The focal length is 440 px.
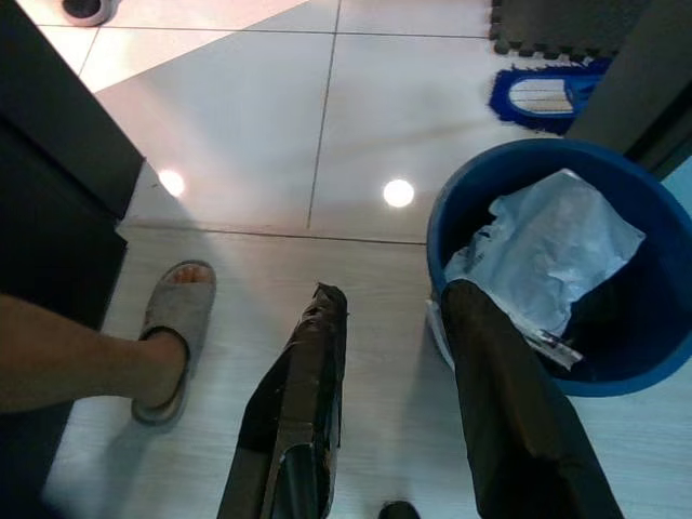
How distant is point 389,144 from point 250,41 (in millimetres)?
397

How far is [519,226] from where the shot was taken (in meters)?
0.545

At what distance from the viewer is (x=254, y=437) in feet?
0.216

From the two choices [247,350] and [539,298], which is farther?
[247,350]

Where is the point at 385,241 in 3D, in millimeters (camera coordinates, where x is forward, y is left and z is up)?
(760, -57, 37)

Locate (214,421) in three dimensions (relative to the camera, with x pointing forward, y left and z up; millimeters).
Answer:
(659, 205, -235)

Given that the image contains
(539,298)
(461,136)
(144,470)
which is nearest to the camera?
(539,298)

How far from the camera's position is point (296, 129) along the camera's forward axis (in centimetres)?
85.5

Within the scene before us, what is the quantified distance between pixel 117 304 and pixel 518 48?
0.913 m

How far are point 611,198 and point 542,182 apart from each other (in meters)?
0.087

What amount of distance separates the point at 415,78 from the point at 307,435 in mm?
934

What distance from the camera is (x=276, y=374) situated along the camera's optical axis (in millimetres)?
75

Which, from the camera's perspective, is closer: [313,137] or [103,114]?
[103,114]

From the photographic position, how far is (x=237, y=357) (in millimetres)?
693

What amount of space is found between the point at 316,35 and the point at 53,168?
0.591m

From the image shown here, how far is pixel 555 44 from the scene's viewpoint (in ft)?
2.956

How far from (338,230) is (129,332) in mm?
381

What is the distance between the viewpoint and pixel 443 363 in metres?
0.676

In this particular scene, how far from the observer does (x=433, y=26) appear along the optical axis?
0.948m

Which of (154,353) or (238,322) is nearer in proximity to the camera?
(154,353)

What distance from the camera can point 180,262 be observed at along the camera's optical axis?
75.7 cm

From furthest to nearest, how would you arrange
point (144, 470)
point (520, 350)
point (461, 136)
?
point (461, 136) → point (144, 470) → point (520, 350)

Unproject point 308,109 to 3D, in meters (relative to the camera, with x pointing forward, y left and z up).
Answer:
(0.873, 0.086, 0.303)
